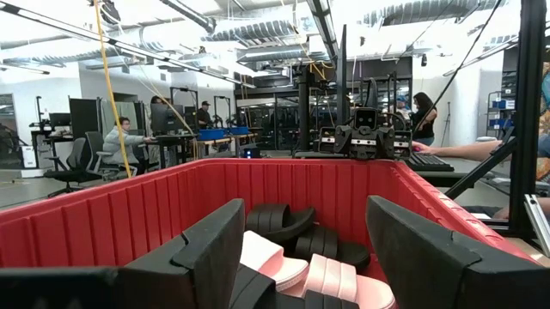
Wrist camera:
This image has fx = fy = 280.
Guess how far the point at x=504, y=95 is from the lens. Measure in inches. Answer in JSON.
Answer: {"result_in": 197.3}
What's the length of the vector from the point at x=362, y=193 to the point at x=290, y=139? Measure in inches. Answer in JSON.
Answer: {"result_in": 216.1}
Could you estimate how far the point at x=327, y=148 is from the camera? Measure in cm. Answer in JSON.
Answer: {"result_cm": 60.0}
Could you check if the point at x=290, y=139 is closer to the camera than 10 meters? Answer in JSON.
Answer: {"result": true}
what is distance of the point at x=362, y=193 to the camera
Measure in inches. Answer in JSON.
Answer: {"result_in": 22.5}
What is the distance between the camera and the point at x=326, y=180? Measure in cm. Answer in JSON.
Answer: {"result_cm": 58.8}
